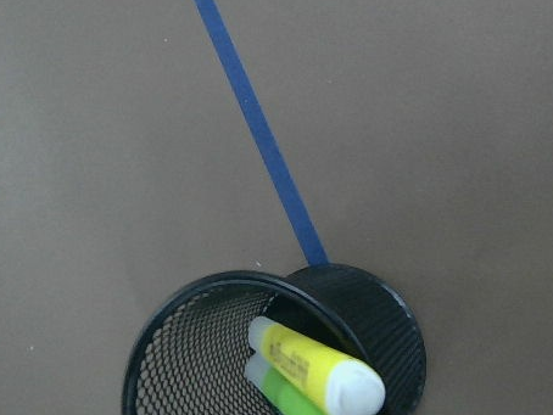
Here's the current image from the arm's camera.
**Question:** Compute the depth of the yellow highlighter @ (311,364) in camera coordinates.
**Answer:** 168 millimeters.

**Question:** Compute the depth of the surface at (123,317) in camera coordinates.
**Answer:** 308 millimeters.

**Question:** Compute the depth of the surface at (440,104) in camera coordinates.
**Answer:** 249 millimeters.

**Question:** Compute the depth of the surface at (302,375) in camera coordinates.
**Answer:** 170 millimeters.

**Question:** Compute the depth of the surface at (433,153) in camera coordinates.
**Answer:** 250 millimeters.

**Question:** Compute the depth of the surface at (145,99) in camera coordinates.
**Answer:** 307 millimeters.

